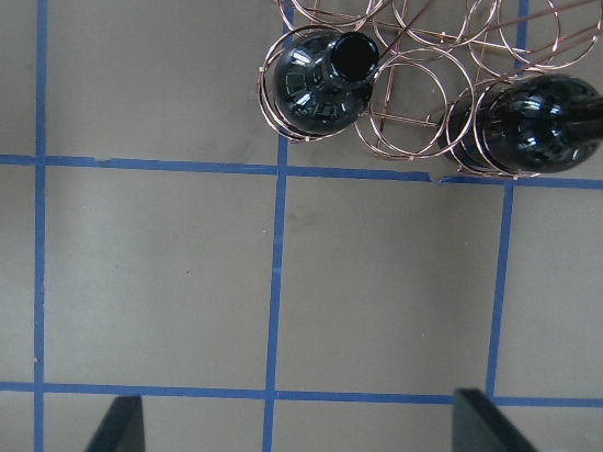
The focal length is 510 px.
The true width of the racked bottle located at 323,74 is 6.7 cm.
